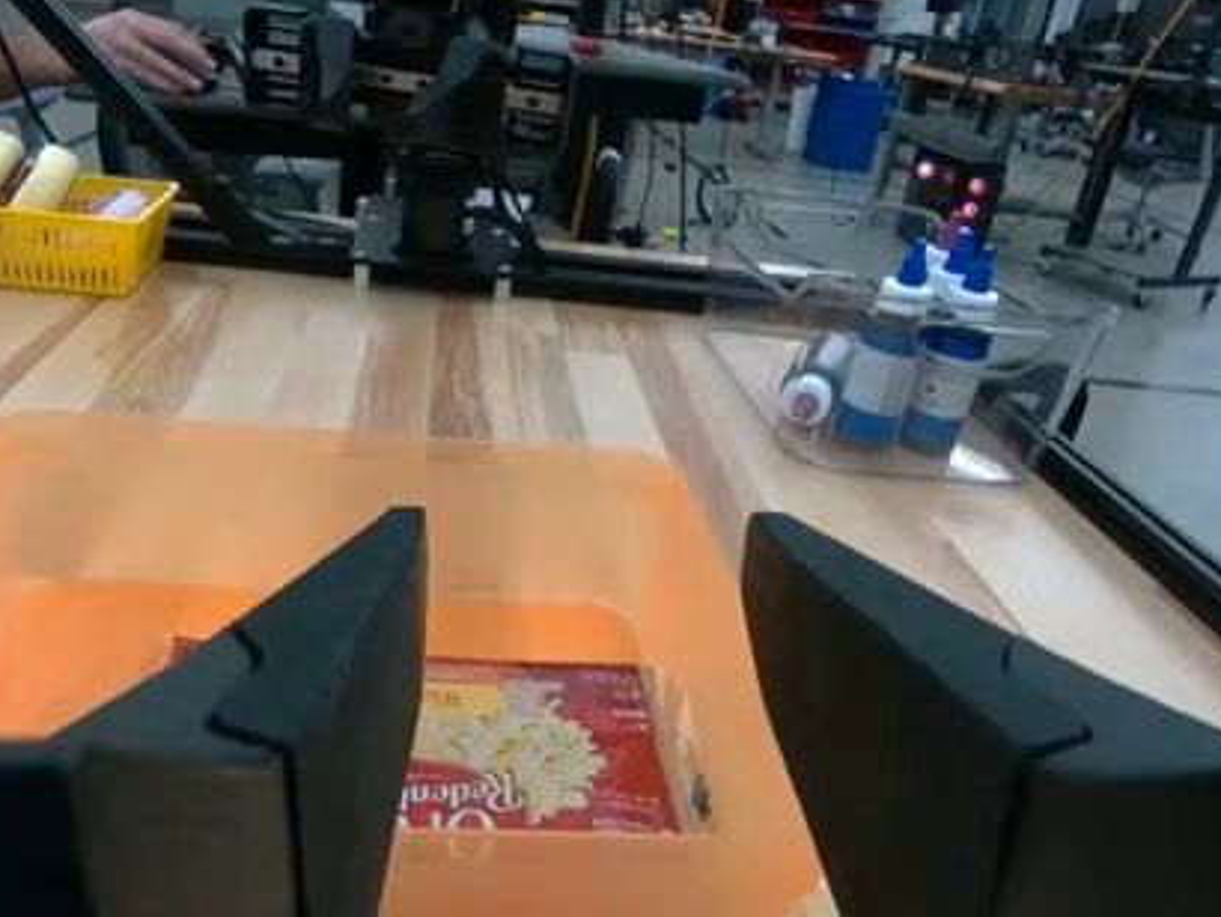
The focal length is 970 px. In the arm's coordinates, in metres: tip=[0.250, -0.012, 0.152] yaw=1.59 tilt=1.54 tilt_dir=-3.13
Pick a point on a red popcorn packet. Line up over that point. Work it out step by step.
Red popcorn packet: pixel (540, 733)
Spot straight below the gripper: below the image
Error right in the image ≈ 0.023 m
Error up in the image ≈ 0.146 m
Image right, in the arm's axes = (cos(yaw), sin(yaw)) = (cos(1.59), sin(1.59)) = (-0.019, 1.000)
Image up, in the arm's axes = (-sin(yaw), cos(yaw)) = (-1.000, -0.019)
Move = error right × image right + error up × image up = 0.023 × (-0.019, 1.000) + 0.146 × (-1.000, -0.019) = (-0.146, 0.020) m
New position = tip + move = (0.250, -0.012) + (-0.146, 0.020) = (0.104, 0.008) m
Length of the move = √((-0.146)² + 0.020²) = 0.147 m
Lined up before moving (within 0.02 m)? 0.147 ≥ 0.02, so no
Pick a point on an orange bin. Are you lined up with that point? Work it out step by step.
Orange bin: pixel (96, 534)
Spot straight below the gripper: below the image
Error right in the image ≈ -0.147 m
Error up in the image ≈ 0.226 m
Image right, in the arm's axes = (cos(yaw), sin(yaw)) = (cos(1.59), sin(1.59)) = (-0.019, 1.000)
Image up, in the arm's axes = (-sin(yaw), cos(yaw)) = (-1.000, -0.019)
Move = error right × image right + error up × image up = -0.147 × (-0.019, 1.000) + 0.226 × (-1.000, -0.019) = (-0.223, -0.151) m
New position = tip + move = (0.250, -0.012) + (-0.223, -0.151) = (0.027, -0.163) m
Length of the move = √((-0.223)² + (-0.151)²) = 0.269 m
Lined up (within 0.02 m)? 0.269 ≥ 0.02, so no
